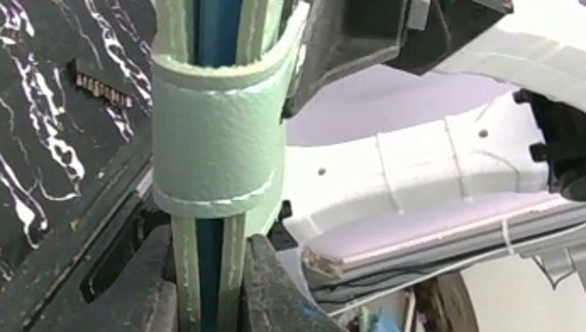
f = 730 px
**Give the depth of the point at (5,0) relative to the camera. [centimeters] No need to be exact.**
The point at (5,0) sits about 58 cm away.

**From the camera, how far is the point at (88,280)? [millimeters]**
Roughly 557 mm.

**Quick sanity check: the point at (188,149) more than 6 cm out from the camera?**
yes

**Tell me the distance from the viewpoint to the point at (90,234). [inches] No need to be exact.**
The depth is 23 in.

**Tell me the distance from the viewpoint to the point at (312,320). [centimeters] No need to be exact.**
Somewhere near 10 cm.

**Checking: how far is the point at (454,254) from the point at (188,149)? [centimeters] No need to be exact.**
They're about 83 cm apart.

